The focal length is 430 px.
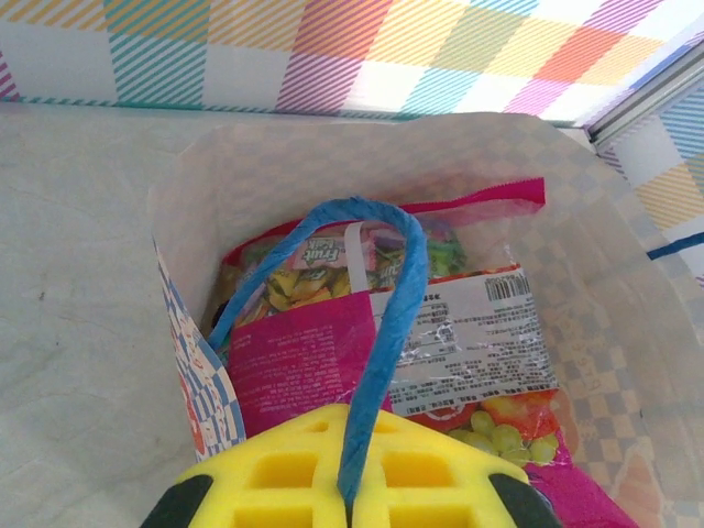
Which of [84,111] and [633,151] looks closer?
[84,111]

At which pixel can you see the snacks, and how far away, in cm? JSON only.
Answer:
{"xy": [462, 330], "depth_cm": 22.4}

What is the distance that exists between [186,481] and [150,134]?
0.466 metres

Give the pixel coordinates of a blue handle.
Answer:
(385, 319)

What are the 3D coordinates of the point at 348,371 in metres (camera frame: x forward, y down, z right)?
(0.227, 0.055, 0.001)

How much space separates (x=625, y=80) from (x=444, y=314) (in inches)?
26.31

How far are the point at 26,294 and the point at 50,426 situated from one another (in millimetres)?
112

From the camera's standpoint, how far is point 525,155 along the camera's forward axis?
0.236 m

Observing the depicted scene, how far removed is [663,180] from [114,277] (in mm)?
820

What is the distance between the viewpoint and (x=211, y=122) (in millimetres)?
487

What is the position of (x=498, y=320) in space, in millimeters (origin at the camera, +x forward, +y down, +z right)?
(223, 28, 79)

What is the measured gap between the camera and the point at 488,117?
218 millimetres

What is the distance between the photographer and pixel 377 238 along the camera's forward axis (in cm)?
24.8

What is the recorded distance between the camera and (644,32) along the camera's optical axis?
22.55 inches

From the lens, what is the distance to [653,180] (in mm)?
723

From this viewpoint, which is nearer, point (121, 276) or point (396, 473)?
point (396, 473)

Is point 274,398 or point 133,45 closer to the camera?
point 274,398

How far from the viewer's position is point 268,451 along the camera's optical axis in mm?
70

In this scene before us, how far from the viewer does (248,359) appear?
0.798ft
